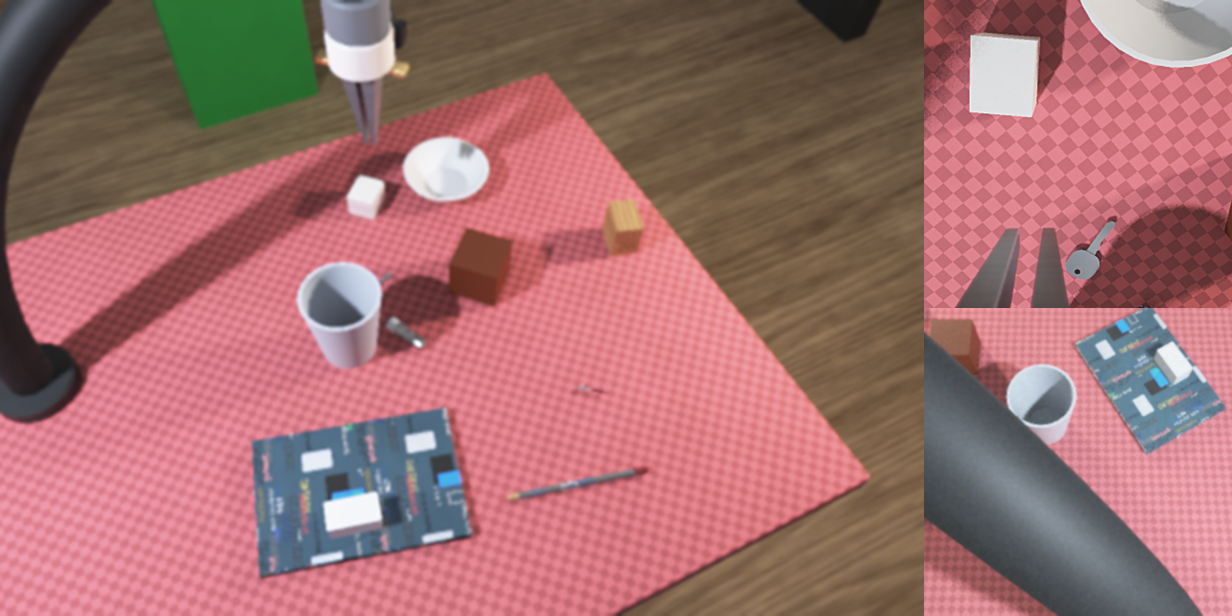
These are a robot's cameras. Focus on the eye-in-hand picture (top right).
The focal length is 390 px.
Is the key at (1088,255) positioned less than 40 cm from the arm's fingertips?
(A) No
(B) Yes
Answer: (B)
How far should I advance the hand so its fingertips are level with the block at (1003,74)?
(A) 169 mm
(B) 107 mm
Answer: (B)
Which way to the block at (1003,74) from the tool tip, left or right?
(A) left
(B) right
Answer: (A)
